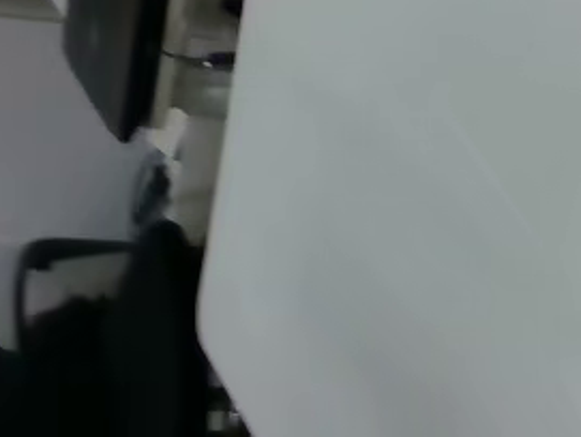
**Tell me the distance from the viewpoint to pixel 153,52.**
4.4 feet, roughly.

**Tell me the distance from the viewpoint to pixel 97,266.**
9.7 feet, roughly.

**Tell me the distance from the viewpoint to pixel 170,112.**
4.7 feet, roughly.

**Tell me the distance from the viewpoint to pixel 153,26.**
4.4 feet, roughly.

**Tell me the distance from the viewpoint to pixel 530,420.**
1.6 feet, roughly.

